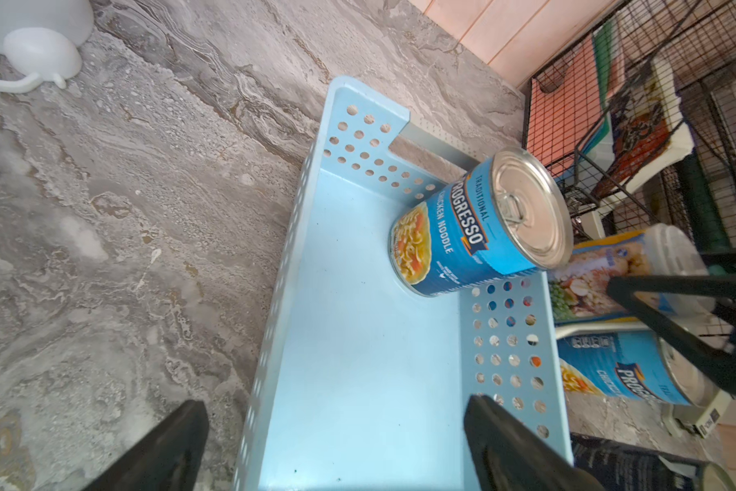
### Q: in the gripper's own frame, how should the end effector translate to align with the blue-labelled soup can at (492, 227)?
Right 97 millimetres; up 22 millimetres.

### How big is the gap between the gripper tips and the light blue basket at (377, 359)?
139 millimetres.

### how far is the blue-labelled soup can at (492, 227) in front of gripper along the direction its pointing
97 millimetres.

